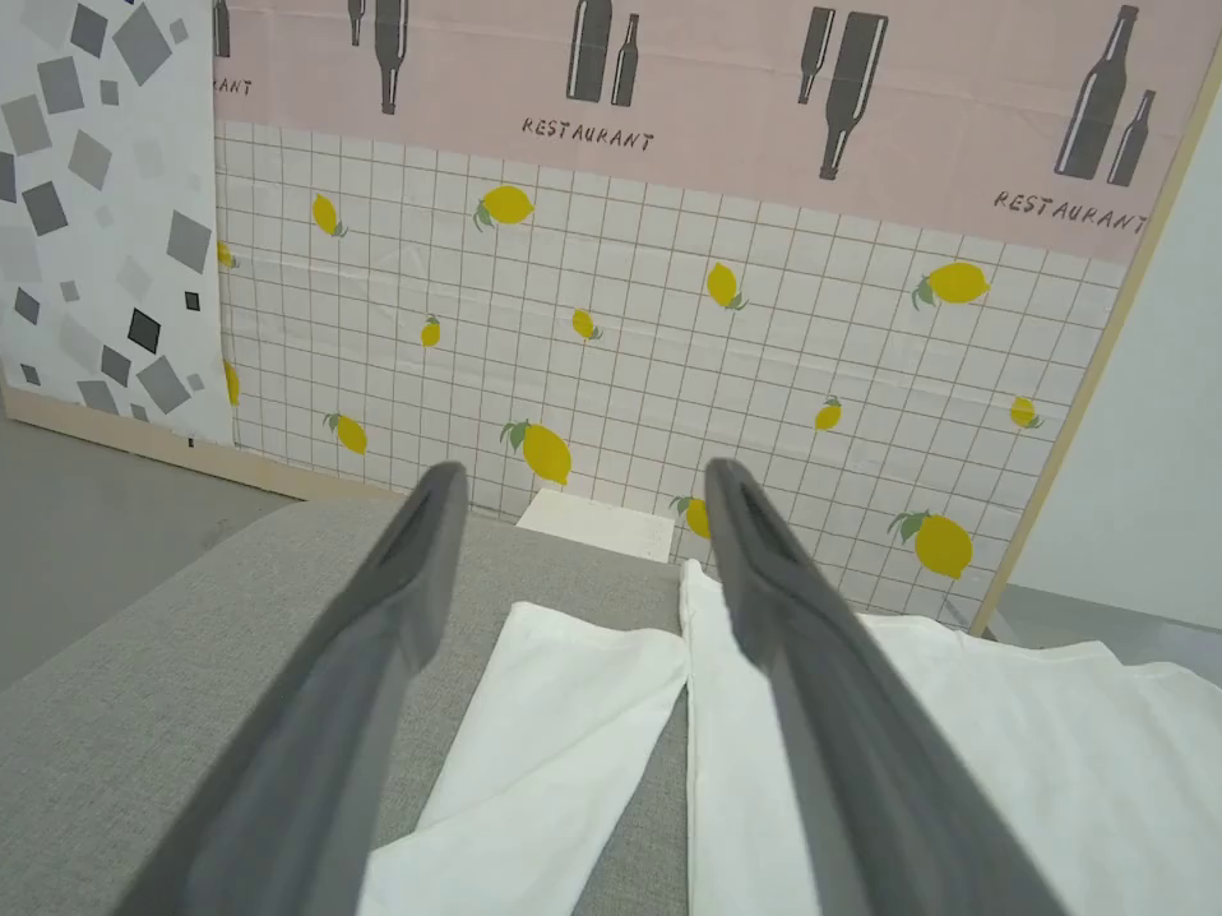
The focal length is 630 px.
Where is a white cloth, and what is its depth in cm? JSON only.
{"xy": [582, 684], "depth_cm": 32.7}
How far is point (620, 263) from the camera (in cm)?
87.1
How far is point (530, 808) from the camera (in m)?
0.26
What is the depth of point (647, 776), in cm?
28.0
